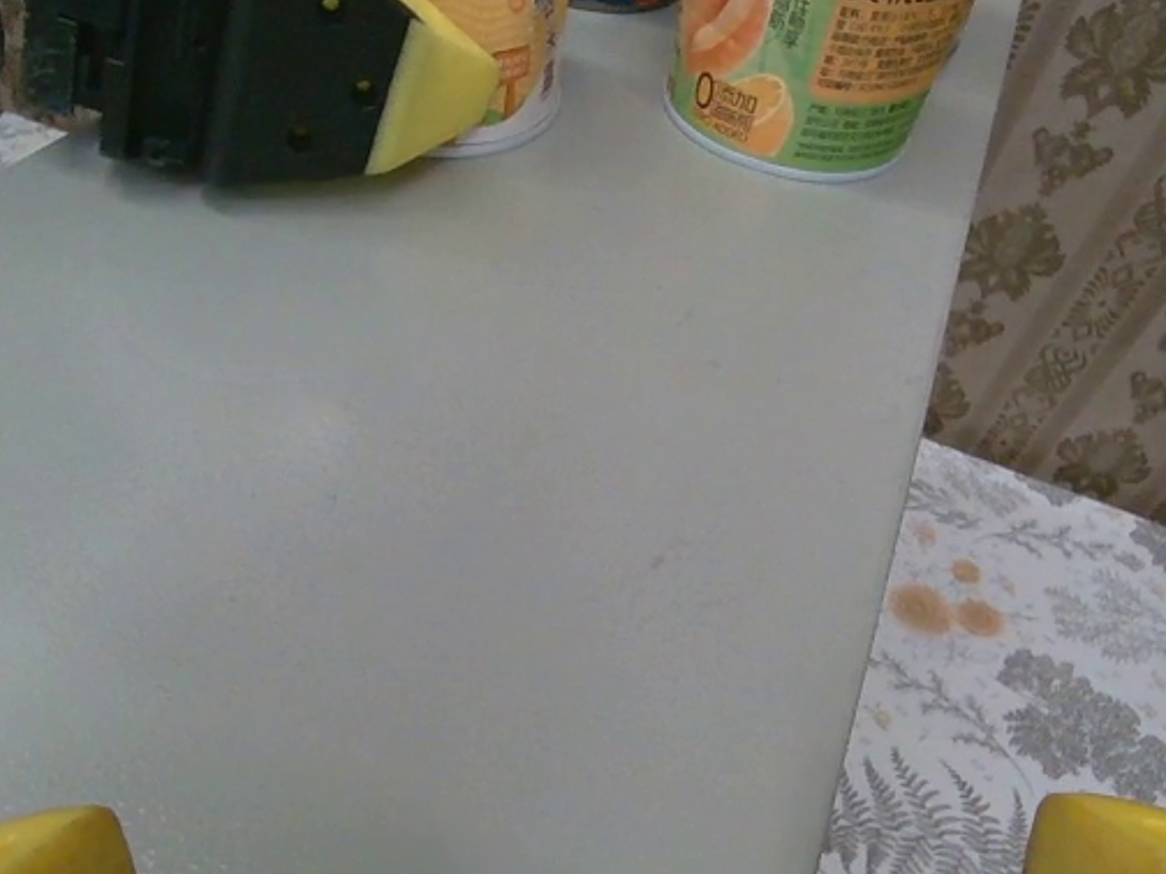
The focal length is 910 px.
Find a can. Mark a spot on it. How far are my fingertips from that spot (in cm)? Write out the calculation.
Where the fingertips would meet: at (580, 844), depth ≈ 9.3 cm
Can: at (810, 49), depth ≈ 22.2 cm
Ahead = object depth - fingertip depth = 22.2 - 9.3 = 12.9 cm
Right of the fingertips ≈ 5.9 cm
Down from the fingertips ≈ -14.7 cm
Straight-line distance = √(ahead² + right² + down²) = √(12.9² + 5.9² + (-14.7)²) = 20.4 cm
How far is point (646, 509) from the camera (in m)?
0.16
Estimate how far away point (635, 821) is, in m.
0.12
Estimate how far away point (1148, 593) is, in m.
0.64
